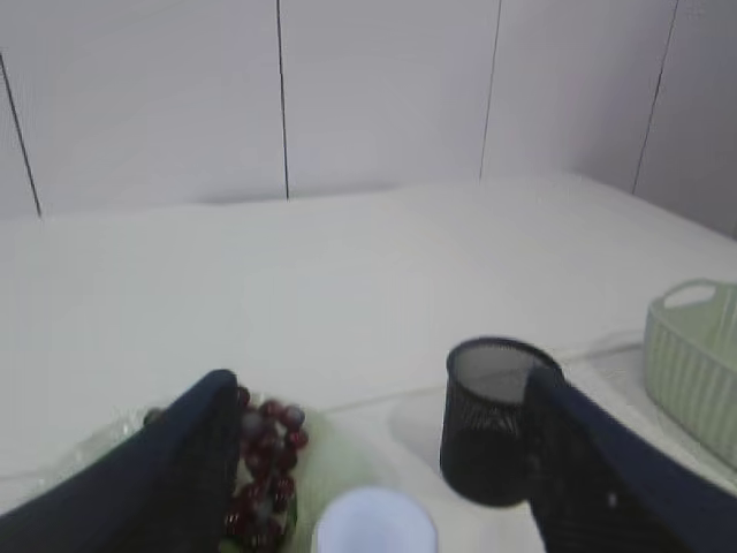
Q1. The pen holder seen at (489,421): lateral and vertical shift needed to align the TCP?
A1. 8.1cm right / 17.7cm down

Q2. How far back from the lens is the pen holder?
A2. 39.8cm

